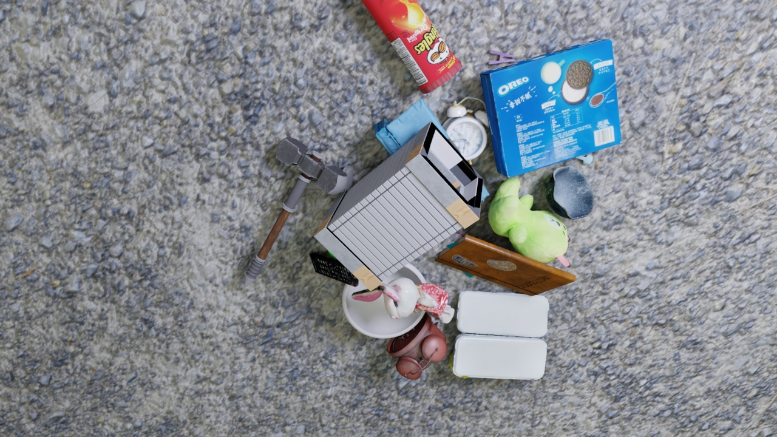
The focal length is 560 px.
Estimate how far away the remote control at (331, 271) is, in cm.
111.9
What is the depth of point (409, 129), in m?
1.009
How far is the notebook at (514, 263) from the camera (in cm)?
112.0
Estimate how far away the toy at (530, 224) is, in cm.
108.9
